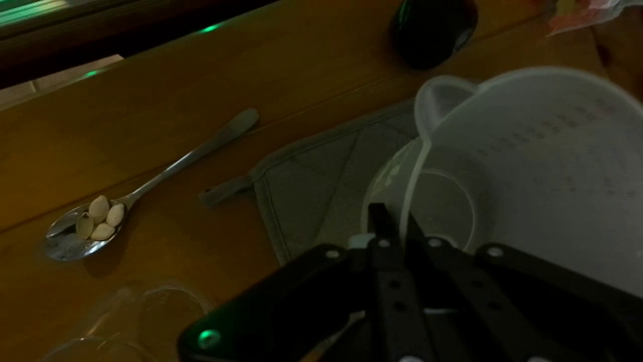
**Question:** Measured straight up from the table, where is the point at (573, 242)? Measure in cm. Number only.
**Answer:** 11

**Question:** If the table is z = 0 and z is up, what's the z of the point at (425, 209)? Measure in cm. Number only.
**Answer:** 4

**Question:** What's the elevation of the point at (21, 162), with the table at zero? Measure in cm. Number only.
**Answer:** 0

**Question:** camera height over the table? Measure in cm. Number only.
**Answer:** 29

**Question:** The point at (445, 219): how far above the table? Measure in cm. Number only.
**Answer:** 4

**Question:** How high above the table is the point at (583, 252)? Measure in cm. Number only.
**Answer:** 11

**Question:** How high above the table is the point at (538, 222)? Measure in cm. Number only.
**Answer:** 9

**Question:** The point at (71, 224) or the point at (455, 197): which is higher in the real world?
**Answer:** point at (455, 197)

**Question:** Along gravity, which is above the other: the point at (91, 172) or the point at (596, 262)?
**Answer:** point at (596, 262)

